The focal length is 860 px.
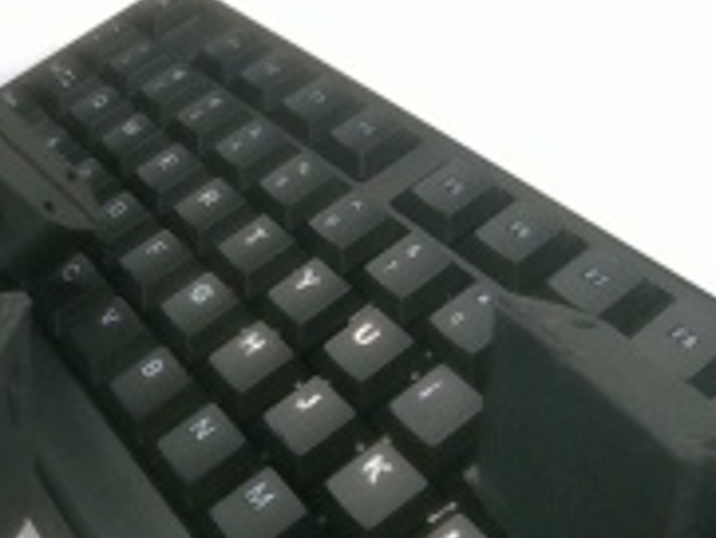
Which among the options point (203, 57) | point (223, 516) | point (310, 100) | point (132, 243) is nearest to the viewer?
point (223, 516)

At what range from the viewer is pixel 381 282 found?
0.183m

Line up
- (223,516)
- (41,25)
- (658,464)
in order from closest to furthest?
(658,464), (223,516), (41,25)

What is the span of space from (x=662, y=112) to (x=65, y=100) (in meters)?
0.161

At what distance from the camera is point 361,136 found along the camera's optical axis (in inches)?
8.36

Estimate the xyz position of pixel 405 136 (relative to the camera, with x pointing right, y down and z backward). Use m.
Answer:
(0.010, -0.032, -0.214)

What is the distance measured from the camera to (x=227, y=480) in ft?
0.526

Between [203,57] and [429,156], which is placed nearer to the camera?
[429,156]

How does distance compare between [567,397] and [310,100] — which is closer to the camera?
[567,397]

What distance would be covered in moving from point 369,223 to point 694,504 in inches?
4.94

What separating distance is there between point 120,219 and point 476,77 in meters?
0.114

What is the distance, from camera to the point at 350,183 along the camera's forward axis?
0.686 ft

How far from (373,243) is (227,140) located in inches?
2.00

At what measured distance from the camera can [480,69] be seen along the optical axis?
262 millimetres

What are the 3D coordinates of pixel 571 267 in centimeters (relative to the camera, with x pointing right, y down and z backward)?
(4.0, 0.0, -18.0)

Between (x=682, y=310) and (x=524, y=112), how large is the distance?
0.301 ft

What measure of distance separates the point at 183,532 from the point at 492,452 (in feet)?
0.238

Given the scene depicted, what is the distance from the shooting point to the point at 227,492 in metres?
0.160

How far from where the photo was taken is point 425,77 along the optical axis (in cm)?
26.2

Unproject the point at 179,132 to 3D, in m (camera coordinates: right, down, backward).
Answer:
(-0.048, -0.036, -0.226)

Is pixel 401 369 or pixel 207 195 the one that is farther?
pixel 207 195

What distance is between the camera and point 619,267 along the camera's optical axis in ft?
0.591

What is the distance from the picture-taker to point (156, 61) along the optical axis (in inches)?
9.71
